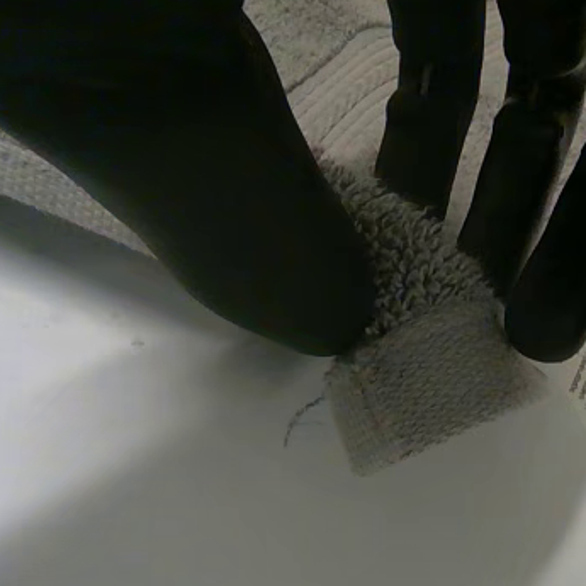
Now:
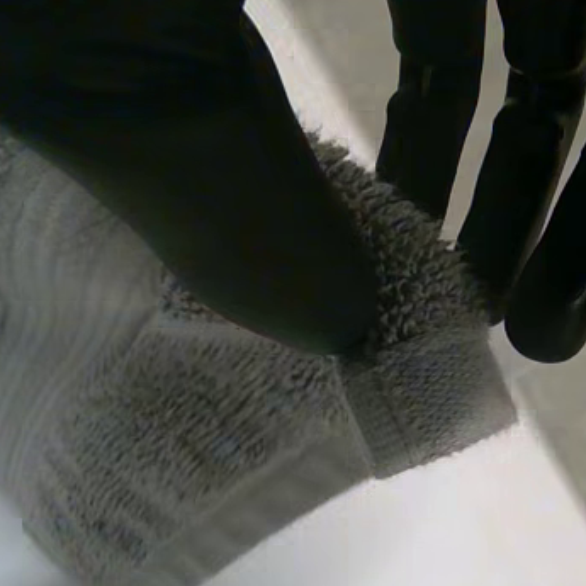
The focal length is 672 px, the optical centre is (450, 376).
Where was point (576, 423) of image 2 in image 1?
out of view
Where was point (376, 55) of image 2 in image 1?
out of view
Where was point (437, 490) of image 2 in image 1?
out of view
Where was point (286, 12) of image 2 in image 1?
out of view
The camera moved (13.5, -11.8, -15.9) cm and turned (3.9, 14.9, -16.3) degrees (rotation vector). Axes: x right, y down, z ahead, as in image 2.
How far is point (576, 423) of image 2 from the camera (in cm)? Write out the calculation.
Same point in image 1: out of view, so can't triangulate
Depth by eye ≈ 76.0 cm
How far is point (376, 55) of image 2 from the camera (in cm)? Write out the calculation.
Same point in image 1: out of view, so can't triangulate
Depth by eye ≈ 78.2 cm
